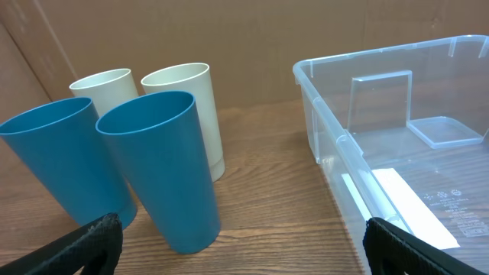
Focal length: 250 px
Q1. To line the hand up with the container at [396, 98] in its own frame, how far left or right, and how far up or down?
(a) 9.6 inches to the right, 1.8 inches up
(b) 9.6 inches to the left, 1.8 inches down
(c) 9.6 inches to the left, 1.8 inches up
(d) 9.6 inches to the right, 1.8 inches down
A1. (d)

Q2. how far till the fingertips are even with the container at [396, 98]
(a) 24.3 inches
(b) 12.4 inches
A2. (b)

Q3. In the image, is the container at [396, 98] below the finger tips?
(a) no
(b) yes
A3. (a)

